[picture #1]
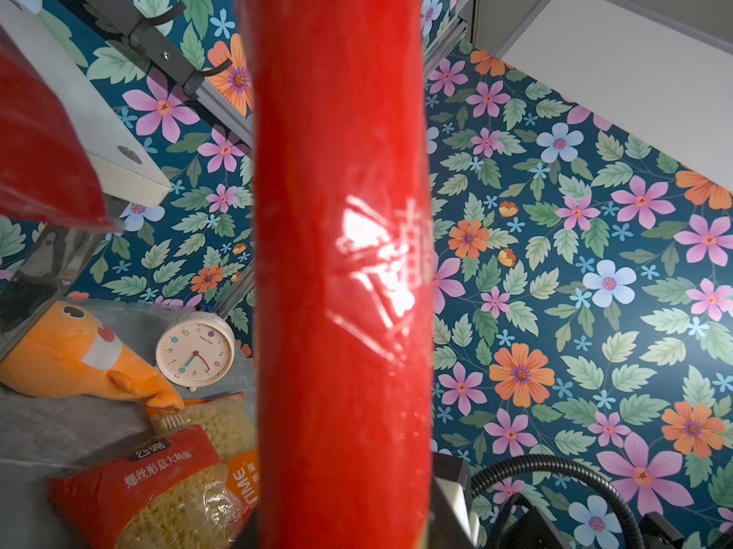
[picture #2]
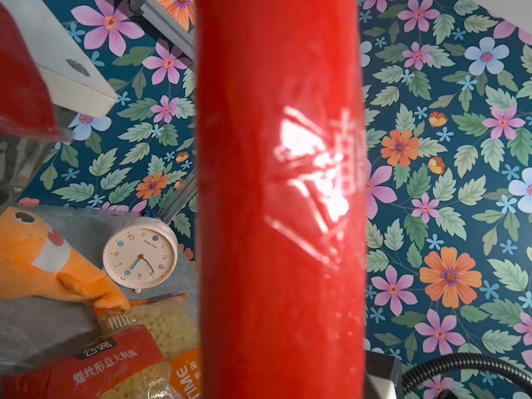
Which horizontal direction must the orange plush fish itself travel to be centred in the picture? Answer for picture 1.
right
